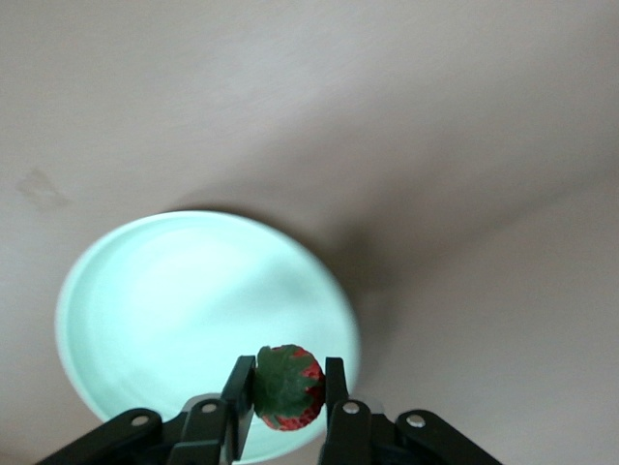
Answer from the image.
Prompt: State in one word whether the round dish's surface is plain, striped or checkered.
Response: plain

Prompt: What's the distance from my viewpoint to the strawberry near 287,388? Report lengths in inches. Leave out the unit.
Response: 5.5

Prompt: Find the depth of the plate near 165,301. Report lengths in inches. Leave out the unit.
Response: 10.3

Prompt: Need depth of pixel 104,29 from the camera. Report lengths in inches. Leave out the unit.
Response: 8.5

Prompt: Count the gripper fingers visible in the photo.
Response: two fingers

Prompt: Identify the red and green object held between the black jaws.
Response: It is a strawberry.

